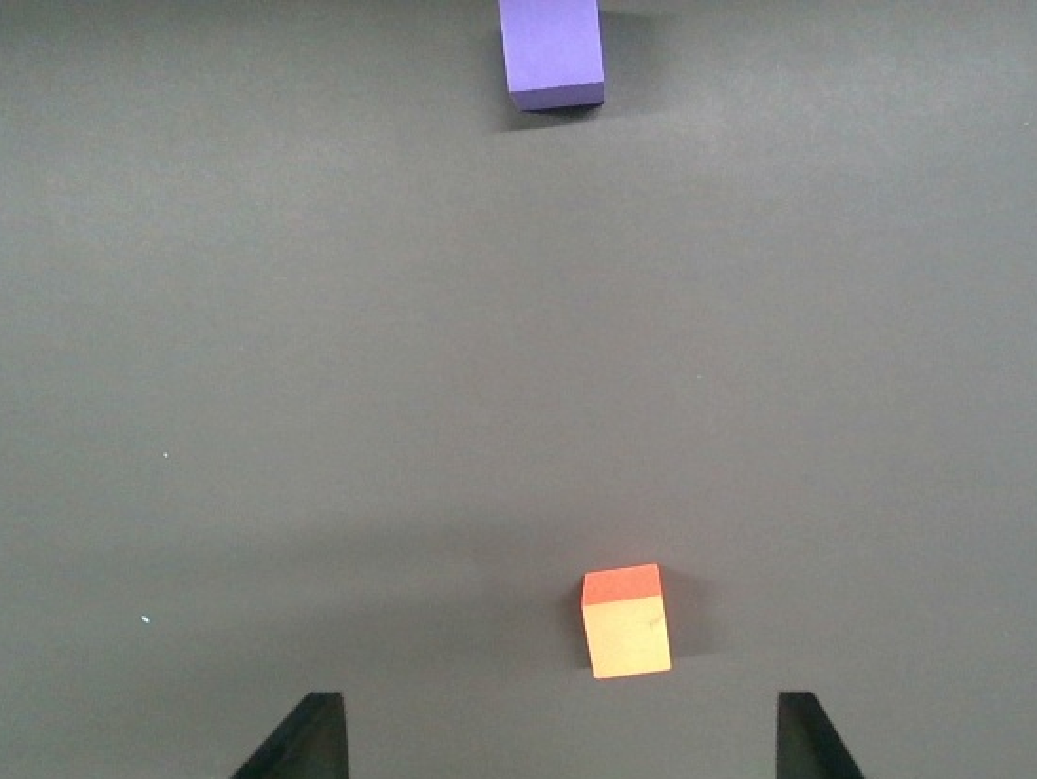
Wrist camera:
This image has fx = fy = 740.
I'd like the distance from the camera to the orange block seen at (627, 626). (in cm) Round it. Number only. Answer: 55
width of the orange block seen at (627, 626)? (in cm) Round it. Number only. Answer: 6
